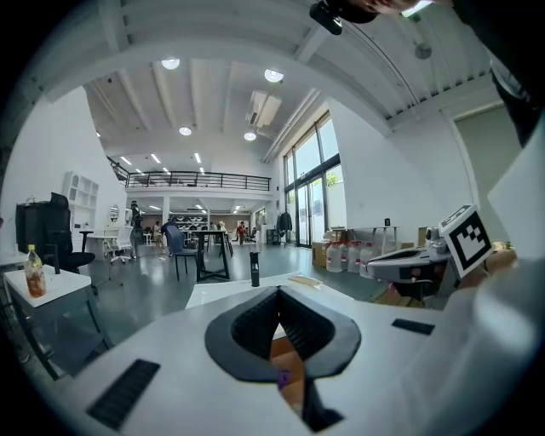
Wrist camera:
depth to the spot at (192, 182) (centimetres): 573.3
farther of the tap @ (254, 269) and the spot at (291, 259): spot at (291, 259)
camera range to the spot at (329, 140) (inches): 131.9
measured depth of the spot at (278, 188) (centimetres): 603.1
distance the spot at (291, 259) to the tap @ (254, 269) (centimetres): 270.2
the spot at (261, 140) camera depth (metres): 6.161
